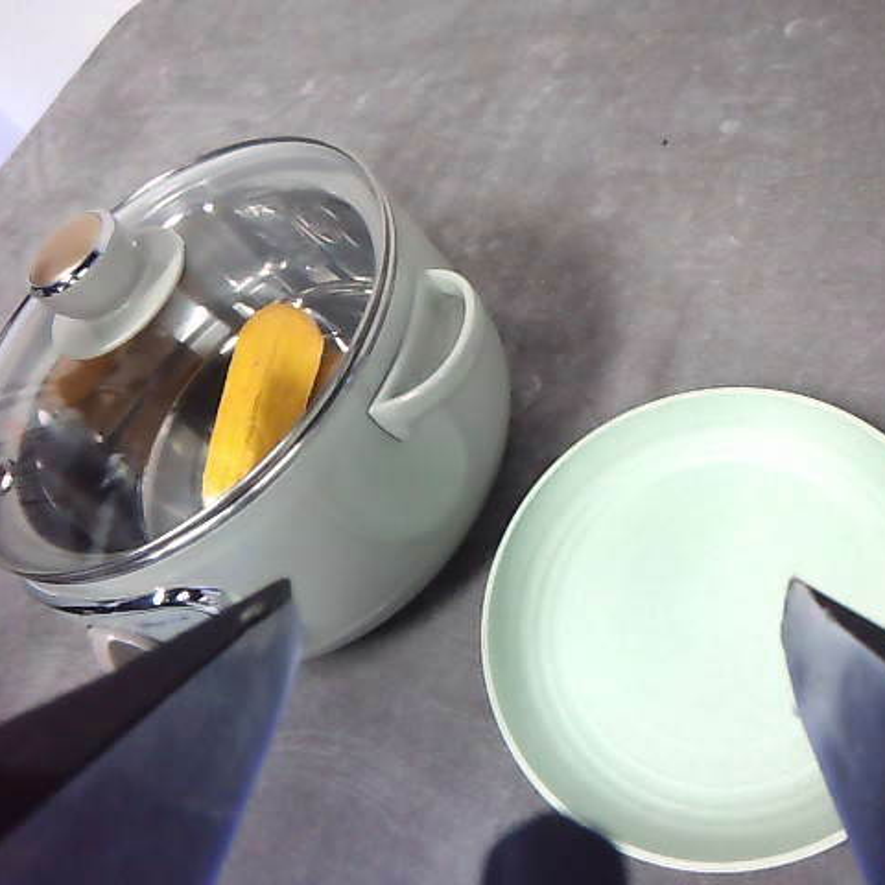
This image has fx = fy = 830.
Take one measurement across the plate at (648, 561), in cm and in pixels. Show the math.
Real span ~ 19.7 cm
Edge pixels: (573, 816), (866, 425)
Span in the image = sqrt((866 - 573)**2 + (816 - 425)**2) = 489 px
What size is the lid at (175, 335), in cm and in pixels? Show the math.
Real span ~ 24.1 cm
Edge pixels: (2, 565), (322, 143)
Span in the image = sqrt((322 - 2)**2 + (565 - 143)**2) = 530 px
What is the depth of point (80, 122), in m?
0.913
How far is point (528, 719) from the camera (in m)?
0.355
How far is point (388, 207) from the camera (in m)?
0.366
